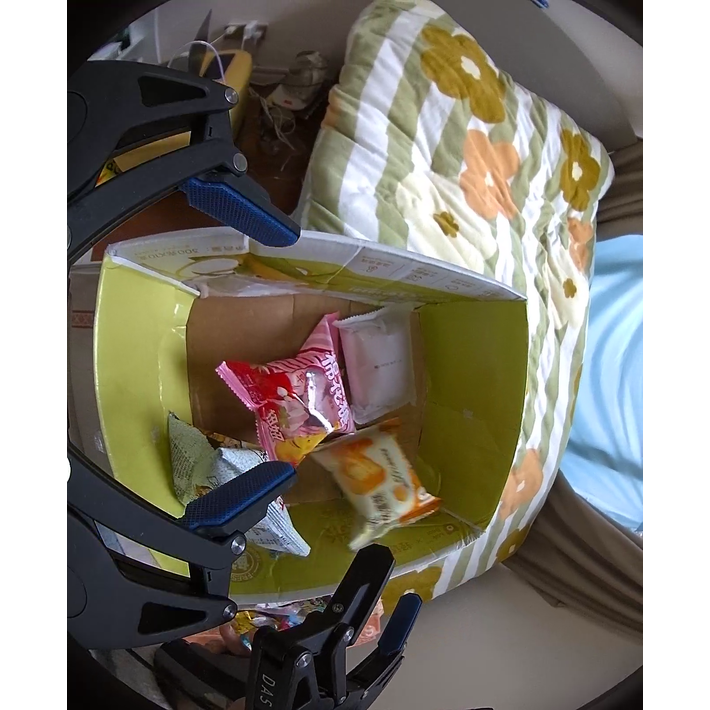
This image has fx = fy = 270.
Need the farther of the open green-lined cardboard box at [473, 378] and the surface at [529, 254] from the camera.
The surface at [529, 254] is deeper.
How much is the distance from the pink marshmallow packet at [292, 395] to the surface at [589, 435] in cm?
Close to 147.1 centimetres.
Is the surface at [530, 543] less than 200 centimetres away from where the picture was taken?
yes
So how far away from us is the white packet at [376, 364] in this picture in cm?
25.9 centimetres.
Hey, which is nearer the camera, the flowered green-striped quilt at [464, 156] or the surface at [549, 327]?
The flowered green-striped quilt at [464, 156] is nearer.
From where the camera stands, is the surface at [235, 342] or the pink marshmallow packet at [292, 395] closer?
Pretty sure it's the pink marshmallow packet at [292, 395].
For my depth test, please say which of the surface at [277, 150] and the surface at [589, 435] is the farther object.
That would be the surface at [589, 435].
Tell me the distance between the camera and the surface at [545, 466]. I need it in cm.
Approximately 87.9 centimetres.
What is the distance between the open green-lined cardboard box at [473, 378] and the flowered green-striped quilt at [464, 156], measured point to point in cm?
Approximately 58.7 centimetres.
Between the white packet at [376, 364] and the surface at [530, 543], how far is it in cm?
Approximately 153.2 centimetres.
